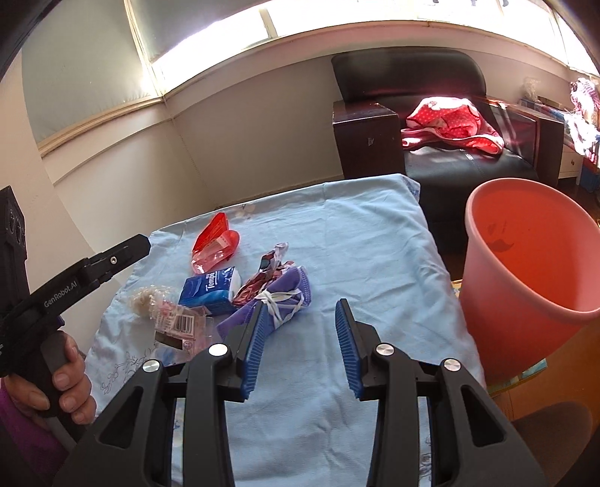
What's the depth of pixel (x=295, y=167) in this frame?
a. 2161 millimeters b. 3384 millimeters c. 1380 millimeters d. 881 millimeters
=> c
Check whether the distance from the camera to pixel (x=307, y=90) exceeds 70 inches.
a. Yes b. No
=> b
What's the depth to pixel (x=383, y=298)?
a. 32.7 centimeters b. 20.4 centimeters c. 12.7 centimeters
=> b
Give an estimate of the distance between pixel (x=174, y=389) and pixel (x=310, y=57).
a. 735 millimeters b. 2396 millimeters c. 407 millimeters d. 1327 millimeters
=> d
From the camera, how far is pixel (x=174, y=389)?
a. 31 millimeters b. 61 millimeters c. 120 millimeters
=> b
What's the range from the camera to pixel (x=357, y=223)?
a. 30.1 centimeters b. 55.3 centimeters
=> a
